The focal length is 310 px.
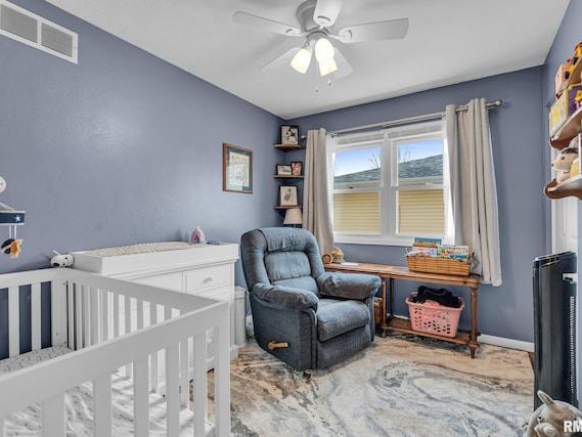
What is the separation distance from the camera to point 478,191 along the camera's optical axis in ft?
8.88

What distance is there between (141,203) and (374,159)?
2458 mm

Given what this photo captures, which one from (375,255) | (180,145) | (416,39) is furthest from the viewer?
(375,255)

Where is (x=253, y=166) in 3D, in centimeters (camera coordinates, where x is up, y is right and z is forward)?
(59, -43, 344)

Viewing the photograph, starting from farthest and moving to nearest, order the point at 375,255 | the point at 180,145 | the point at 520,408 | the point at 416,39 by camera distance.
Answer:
1. the point at 375,255
2. the point at 180,145
3. the point at 416,39
4. the point at 520,408

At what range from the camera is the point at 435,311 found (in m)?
2.70

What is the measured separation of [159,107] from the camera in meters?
2.45

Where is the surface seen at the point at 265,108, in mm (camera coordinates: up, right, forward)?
(1297, -308, 3614)

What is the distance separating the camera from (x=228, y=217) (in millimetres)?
3128

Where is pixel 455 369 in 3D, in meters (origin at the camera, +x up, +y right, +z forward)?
(-1.13, 1.23, 2.31)

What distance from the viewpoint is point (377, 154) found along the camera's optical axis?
11.4ft

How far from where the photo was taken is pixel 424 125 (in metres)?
3.08

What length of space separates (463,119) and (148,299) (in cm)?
296

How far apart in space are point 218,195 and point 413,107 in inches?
86.2

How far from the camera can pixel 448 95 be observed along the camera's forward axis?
299 cm

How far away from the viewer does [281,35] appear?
2165 mm

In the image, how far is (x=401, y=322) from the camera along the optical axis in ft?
9.81

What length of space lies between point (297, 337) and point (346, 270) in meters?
1.19

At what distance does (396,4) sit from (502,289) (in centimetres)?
248

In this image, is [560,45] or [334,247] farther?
[334,247]

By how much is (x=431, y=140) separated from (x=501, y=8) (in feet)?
4.40

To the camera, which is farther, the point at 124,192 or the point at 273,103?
the point at 273,103
